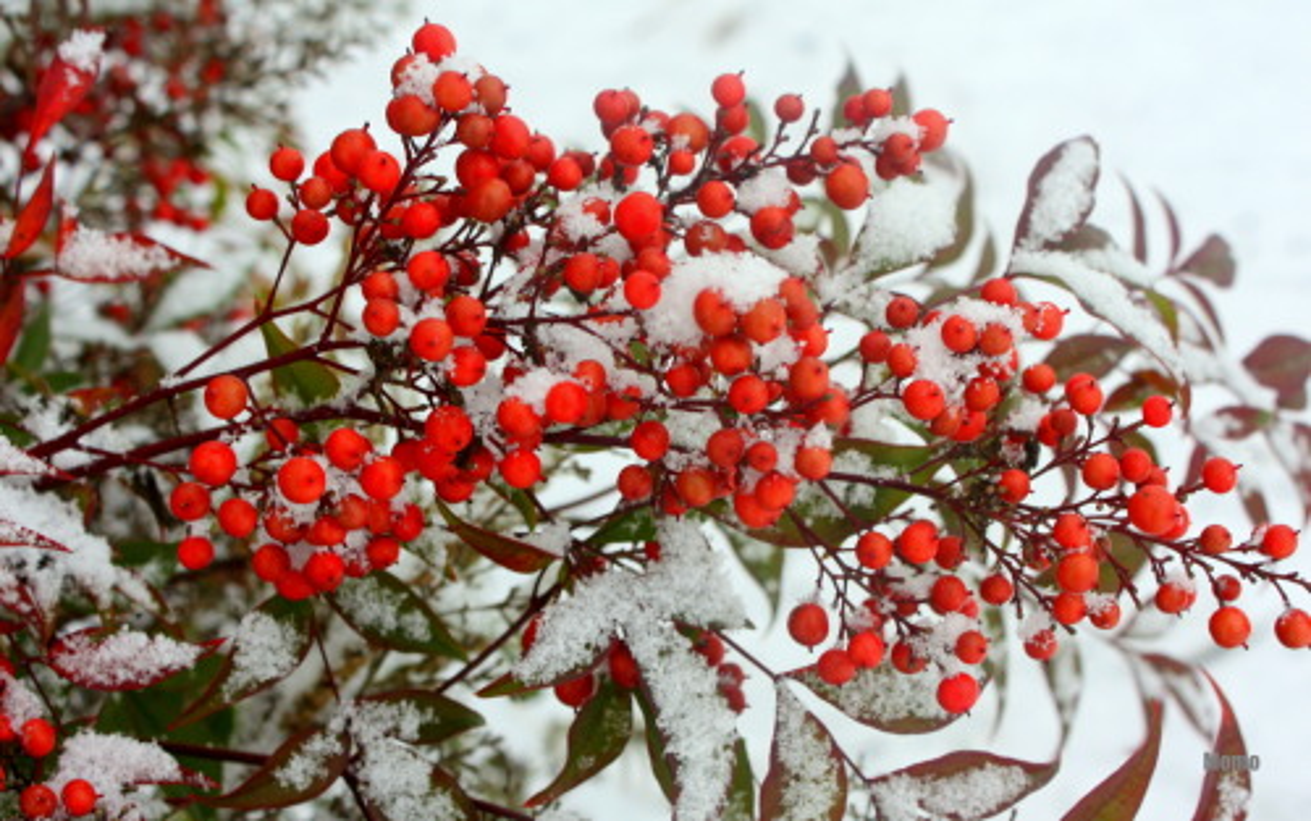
depth from camera for the red-tinged leaf at (882, 699)
(Unit: metres) -> 0.336 m
In the real world, how wide is the narrow pointed leaf at (292, 772) (metres)? -> 0.010 m
I'm curious how wide the red-tinged leaf at (882, 699) is. (Unit: metres) -> 0.012 m
distance from camera to the narrow pointed leaf at (292, 772) (metres)? -> 0.325 m
